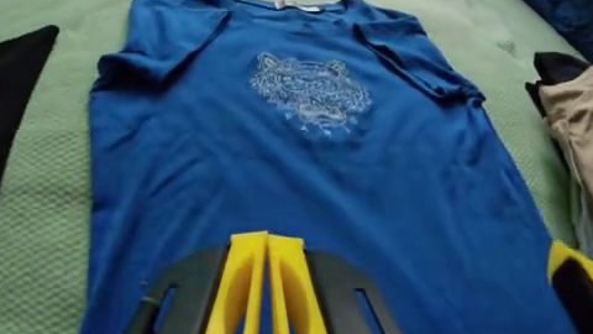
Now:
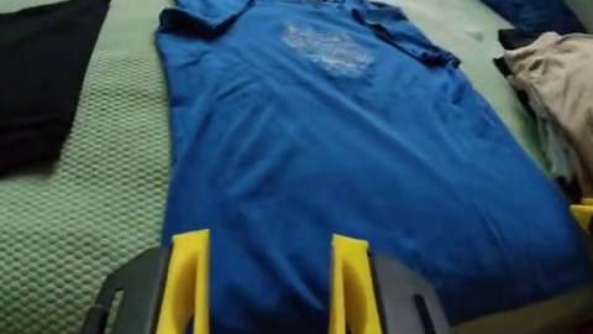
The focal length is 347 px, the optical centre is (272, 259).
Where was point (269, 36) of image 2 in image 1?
[236, 79]
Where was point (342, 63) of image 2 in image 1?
[327, 115]
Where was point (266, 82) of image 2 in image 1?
[216, 159]
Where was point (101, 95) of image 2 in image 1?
[21, 194]
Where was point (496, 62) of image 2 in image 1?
[529, 88]
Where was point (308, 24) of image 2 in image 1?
[291, 52]
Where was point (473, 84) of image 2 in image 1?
[497, 131]
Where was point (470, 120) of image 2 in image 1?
[486, 191]
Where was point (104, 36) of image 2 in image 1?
[37, 98]
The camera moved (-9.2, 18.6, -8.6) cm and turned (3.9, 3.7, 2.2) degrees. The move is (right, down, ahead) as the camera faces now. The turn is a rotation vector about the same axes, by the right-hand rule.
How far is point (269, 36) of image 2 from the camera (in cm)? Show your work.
Match in image 1: (236, 79)
Lens distortion: too large to triangulate
Estimated depth ~ 58.5 cm
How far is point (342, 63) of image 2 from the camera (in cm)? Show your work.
Match in image 1: (327, 115)
Lens distortion: too large to triangulate
Estimated depth ~ 58.8 cm
